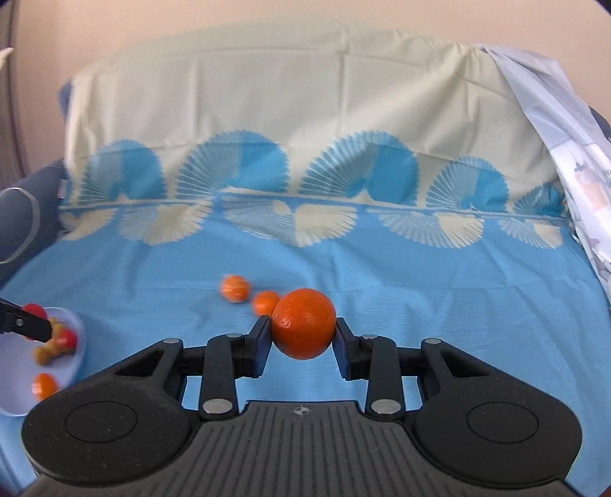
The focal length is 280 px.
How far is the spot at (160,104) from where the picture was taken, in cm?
Around 51.4 cm.
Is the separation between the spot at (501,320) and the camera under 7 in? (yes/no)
no
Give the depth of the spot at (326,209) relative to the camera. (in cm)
I'd estimate 57.0 cm.
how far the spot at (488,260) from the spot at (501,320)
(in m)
Roughly 0.153 m in a straight line.
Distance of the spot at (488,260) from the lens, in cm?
That's 44.7 cm.
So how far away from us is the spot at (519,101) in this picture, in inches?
The camera is 19.7 in from the spot at (519,101).
